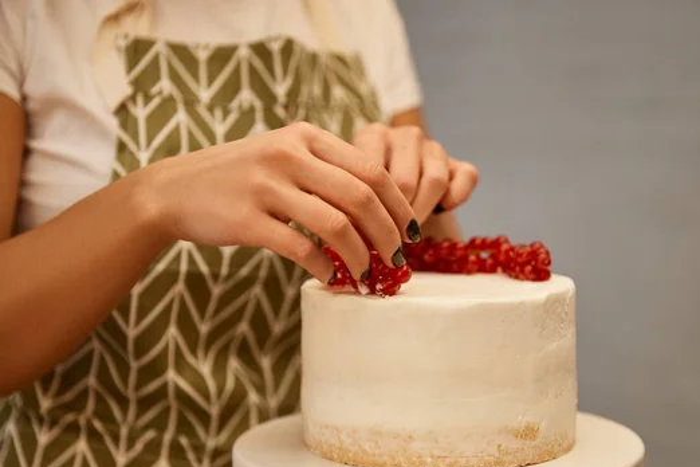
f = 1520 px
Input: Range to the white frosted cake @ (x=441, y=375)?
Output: Roughly 91.4 cm from the viewpoint.
